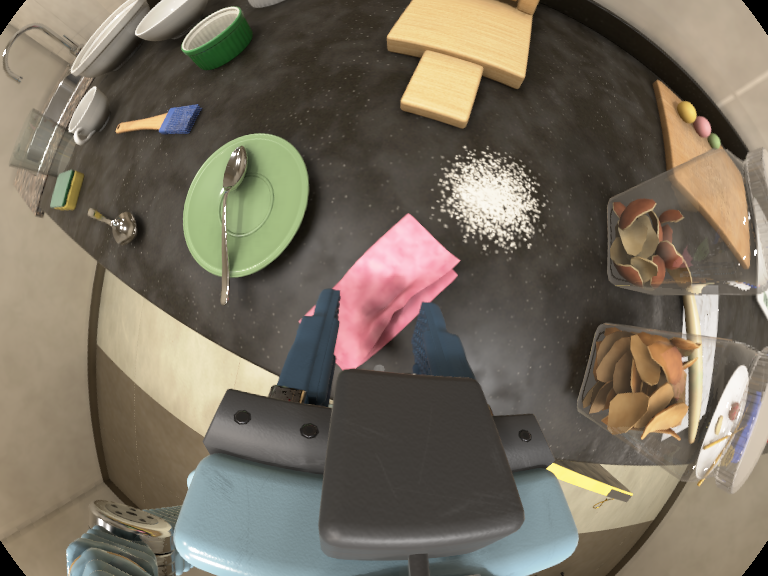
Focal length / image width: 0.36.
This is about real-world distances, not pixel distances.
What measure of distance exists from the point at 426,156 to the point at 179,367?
4.699 feet

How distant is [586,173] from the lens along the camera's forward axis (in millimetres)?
200

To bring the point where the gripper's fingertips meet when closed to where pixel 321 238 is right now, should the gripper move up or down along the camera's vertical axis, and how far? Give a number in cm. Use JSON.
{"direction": "up", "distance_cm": 5.5}

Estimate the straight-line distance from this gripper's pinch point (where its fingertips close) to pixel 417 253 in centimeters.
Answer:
7.0

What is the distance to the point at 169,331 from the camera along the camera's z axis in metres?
1.069

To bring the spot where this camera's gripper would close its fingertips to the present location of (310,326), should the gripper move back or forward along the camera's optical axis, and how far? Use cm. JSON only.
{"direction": "back", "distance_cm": 4.4}

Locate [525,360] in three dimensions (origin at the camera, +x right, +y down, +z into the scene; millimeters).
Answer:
(116, 59, 202)

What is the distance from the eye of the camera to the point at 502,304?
0.204m

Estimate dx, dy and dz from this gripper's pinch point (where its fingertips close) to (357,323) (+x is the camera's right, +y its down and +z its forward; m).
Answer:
(-0.016, 0.010, 0.049)

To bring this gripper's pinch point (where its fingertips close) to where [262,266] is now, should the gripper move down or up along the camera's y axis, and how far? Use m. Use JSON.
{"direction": "up", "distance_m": 0.033}

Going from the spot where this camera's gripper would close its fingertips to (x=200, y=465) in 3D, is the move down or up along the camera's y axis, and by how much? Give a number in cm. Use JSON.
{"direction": "down", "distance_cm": 2.4}

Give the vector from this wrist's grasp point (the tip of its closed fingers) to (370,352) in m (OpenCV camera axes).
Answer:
(-0.007, 0.033, 0.051)

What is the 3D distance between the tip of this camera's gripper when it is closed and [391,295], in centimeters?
5.0

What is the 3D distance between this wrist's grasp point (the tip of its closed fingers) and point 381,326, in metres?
0.039

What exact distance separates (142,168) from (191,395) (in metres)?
1.242

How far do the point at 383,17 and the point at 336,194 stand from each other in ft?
0.811

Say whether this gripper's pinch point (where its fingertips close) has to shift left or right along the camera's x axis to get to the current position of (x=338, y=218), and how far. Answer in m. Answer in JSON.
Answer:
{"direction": "left", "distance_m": 0.033}

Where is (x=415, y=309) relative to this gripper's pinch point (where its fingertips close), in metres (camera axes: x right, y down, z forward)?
(0.027, 0.000, 0.048)

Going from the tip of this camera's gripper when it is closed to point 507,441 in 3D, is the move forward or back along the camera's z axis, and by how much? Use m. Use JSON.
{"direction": "back", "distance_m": 0.093}

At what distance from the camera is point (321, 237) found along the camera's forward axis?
0.213 meters
